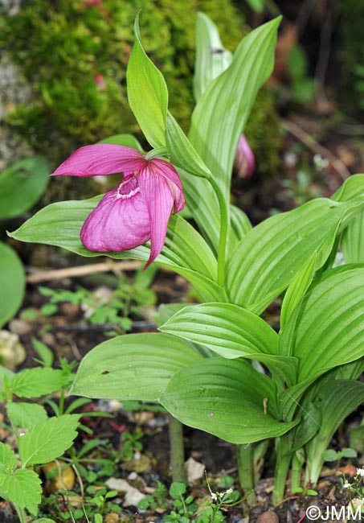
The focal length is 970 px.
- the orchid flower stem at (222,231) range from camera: 61 centimetres
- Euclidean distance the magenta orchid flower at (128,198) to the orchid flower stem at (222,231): 7 centimetres
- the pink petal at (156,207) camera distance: 57 centimetres
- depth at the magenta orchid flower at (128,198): 57 centimetres
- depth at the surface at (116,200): 57 centimetres
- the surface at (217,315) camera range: 58 centimetres
